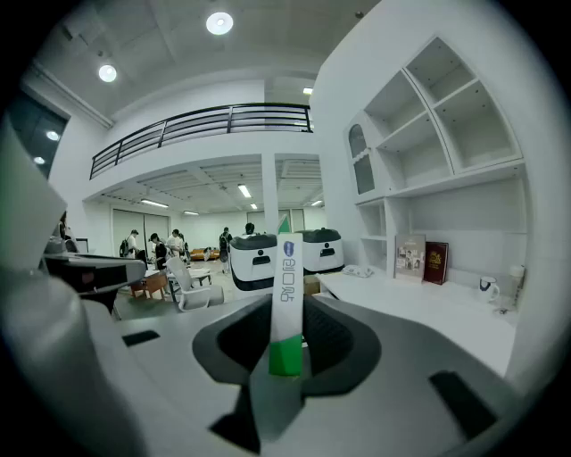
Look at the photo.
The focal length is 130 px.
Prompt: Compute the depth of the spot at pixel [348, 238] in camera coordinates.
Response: 5.3 ft

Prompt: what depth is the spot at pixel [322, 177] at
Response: 7.4 ft

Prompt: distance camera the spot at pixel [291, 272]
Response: 0.4 ft

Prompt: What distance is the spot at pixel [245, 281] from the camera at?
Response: 3.9 ft

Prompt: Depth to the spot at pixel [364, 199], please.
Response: 2.9 ft

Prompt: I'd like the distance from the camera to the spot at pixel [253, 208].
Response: 17.5 ft

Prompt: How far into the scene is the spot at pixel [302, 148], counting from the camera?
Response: 7.2 ft

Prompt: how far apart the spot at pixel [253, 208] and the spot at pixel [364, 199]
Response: 16.0 ft

